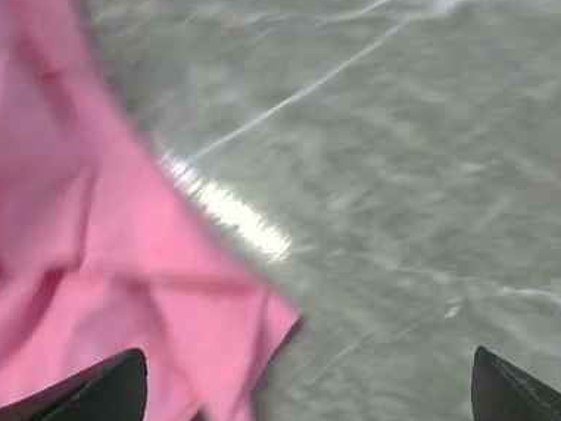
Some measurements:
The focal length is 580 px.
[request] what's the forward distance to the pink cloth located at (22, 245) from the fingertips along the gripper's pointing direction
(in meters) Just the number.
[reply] 0.149
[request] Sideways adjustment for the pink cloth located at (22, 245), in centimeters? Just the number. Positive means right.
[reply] -17.0
